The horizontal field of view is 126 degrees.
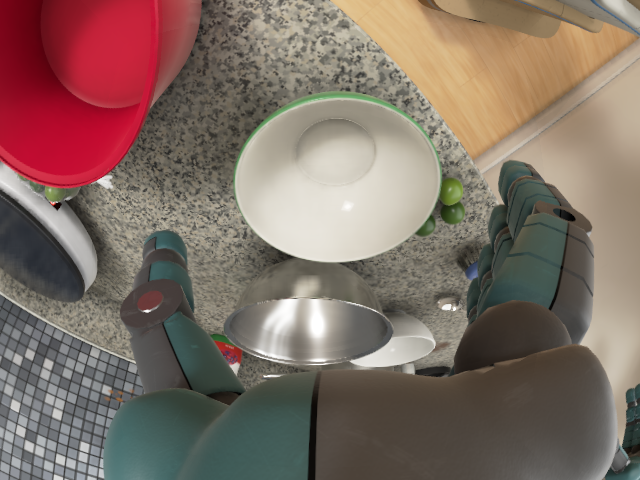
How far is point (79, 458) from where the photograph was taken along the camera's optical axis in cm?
26.9

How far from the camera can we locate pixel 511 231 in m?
0.11

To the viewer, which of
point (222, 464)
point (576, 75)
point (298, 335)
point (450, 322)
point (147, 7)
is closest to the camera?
point (222, 464)

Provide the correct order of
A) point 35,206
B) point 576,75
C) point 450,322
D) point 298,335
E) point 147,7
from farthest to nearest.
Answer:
point 576,75, point 450,322, point 298,335, point 35,206, point 147,7

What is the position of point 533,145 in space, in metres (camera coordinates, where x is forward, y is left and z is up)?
(0.974, -0.926, 0.410)

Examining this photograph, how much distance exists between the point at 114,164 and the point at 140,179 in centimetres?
14.7

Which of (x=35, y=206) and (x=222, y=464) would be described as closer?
(x=222, y=464)

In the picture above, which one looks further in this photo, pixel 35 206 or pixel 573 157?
pixel 573 157

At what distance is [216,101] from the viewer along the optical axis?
210 millimetres

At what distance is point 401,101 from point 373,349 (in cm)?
29.9

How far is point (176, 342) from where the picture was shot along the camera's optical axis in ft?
0.29

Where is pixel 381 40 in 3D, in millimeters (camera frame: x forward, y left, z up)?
(841, -217, 705)

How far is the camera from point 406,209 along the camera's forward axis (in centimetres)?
23.7

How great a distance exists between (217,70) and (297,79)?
6.4 cm

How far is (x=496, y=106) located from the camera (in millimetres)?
992

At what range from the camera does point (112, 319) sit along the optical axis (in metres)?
0.45

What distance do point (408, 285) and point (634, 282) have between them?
0.81 metres

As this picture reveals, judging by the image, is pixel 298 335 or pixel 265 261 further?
pixel 298 335

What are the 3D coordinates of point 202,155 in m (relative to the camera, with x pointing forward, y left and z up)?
(0.249, 0.110, 0.079)

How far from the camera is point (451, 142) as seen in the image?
238 millimetres

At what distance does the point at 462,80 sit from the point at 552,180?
1.731ft

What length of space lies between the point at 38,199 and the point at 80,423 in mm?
390

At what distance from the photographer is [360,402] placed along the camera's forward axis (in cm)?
2.9
